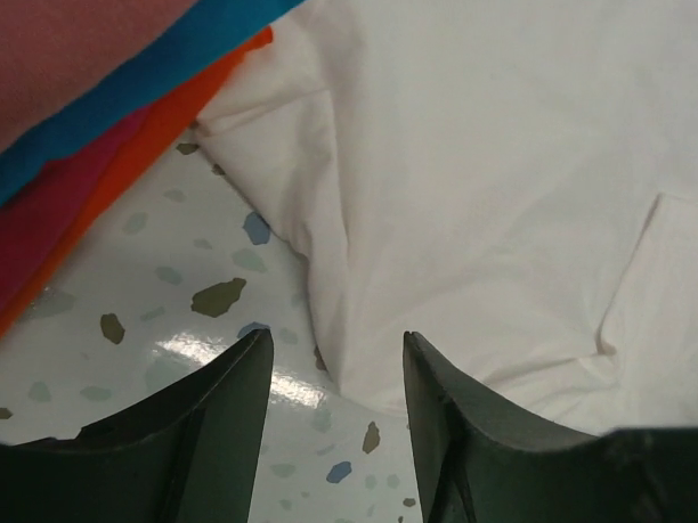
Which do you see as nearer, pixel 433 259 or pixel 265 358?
pixel 265 358

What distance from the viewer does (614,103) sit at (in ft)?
0.984

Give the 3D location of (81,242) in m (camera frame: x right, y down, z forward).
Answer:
(-0.108, -0.008, 0.181)

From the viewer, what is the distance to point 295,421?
234mm

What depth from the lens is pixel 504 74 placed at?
25.7 cm

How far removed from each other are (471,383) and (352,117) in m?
0.160

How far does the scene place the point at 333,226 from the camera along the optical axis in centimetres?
22.4

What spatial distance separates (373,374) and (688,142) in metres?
0.315

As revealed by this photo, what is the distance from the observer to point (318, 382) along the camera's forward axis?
236 mm

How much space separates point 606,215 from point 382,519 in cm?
25.7

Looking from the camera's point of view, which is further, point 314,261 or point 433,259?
point 433,259

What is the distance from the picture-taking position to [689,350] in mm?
392

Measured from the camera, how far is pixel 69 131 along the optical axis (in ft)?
0.384

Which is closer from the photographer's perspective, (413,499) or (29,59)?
(29,59)

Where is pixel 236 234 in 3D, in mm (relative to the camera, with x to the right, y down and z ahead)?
(-52, -13, 207)

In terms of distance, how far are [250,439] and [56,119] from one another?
0.095 metres

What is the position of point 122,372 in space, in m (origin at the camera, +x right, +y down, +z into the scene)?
(-0.099, 0.048, 0.195)

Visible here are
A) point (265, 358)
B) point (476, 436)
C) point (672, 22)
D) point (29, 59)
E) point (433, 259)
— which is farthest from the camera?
point (672, 22)

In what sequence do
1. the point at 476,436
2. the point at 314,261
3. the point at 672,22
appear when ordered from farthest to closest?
the point at 672,22, the point at 314,261, the point at 476,436

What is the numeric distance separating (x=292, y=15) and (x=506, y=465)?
0.209m

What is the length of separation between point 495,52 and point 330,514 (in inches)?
11.07

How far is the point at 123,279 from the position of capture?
18.9 centimetres

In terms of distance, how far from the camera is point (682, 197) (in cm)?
35.1
